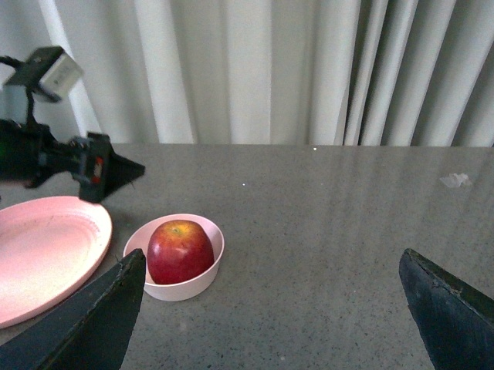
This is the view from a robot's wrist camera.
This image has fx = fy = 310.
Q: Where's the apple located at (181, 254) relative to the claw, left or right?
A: Left, as far as I can tell.
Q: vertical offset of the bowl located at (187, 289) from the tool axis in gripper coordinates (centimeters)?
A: The TCP, moving up or down in the gripper frame to center on the bowl located at (187, 289), needs to go 20.6 cm down.
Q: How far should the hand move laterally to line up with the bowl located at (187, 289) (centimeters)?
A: That's 7.6 cm to the left.
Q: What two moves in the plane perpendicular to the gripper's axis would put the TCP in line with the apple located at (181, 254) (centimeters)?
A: It's 8.1 cm to the left and 16.3 cm down.
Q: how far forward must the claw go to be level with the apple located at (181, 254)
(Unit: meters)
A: Looks like 0.180 m.
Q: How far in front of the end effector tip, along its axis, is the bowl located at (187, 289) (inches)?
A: 6.7 in from the fingertips.
